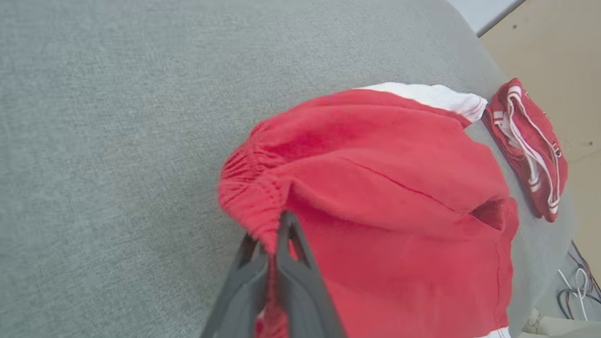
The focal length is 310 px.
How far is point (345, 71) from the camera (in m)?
0.31
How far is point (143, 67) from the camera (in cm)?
21.4
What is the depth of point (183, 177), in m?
0.19
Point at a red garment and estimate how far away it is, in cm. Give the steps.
Pixel: (517, 121)
Edges: (499, 89), (559, 199)
Span in pixels = sqrt((559 - 499)^2 + (199 - 89)^2) = 125 px
Actual span ≈ 15.8 cm
Depth = focal length * actual span / span in pixels = 310 * 15.8 / 125 = 39.2 cm
